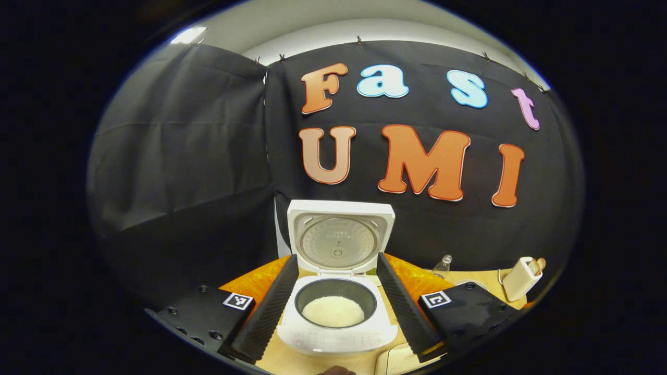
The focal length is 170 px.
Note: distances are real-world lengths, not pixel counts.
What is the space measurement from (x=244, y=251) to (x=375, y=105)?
44.87 inches

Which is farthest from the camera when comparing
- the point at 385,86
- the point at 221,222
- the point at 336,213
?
the point at 221,222

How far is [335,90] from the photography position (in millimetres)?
718

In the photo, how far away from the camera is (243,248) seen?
32.94 inches

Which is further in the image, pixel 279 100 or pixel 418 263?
pixel 279 100

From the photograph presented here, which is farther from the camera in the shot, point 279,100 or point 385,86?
point 279,100

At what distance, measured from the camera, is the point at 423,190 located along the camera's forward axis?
60.6 cm

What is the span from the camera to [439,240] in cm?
59.2

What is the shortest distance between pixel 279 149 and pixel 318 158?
0.304 metres

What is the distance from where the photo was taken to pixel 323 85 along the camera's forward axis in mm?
744

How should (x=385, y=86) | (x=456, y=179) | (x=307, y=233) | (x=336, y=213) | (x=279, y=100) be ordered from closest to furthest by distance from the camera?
(x=336, y=213) → (x=307, y=233) → (x=456, y=179) → (x=385, y=86) → (x=279, y=100)

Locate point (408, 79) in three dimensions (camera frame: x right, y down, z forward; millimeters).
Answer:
(337, -563, 525)

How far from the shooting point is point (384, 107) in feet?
2.036

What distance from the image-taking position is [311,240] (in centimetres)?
40.2

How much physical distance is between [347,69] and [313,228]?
88.0 cm

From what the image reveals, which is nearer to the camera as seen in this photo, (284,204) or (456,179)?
(456,179)

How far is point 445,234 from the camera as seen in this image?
22.52 inches

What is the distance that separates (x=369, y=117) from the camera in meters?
0.666

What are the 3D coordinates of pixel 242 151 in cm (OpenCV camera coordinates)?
(-49.7, -24.2, 79.4)

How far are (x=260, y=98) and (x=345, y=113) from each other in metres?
0.656

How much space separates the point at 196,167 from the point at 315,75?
33.15 inches

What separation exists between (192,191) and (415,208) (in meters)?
0.938

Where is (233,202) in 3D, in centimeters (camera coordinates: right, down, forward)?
(-51.0, 7.0, 73.9)
